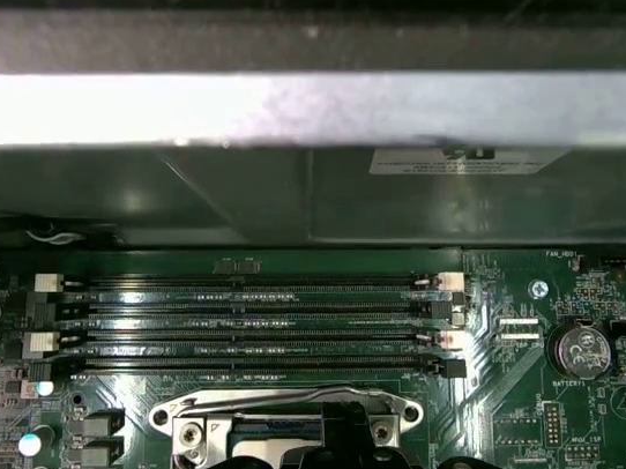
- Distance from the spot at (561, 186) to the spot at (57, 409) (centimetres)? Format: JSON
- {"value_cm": 18.4}
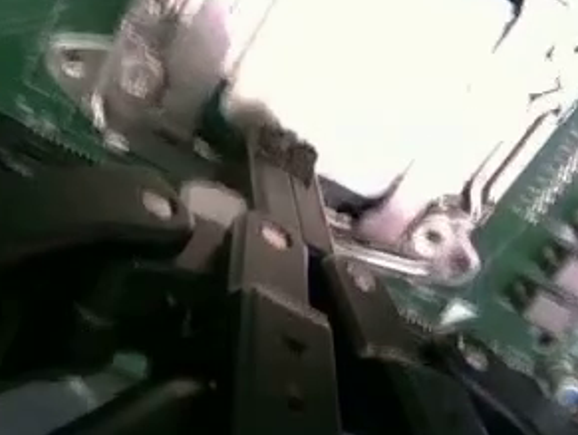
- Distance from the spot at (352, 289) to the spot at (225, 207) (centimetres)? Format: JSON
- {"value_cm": 2.6}
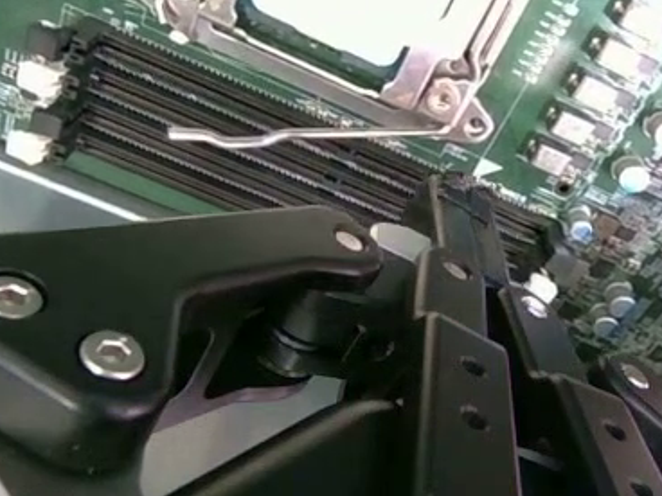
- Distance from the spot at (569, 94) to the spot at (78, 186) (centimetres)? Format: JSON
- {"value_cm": 14.0}
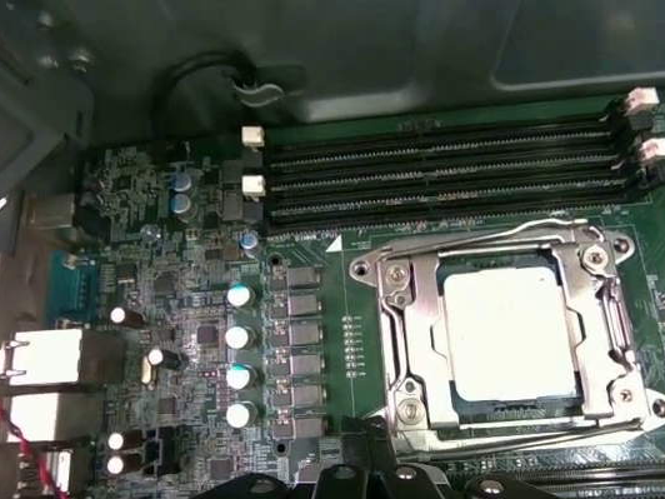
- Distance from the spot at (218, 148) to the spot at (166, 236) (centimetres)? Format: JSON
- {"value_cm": 4.2}
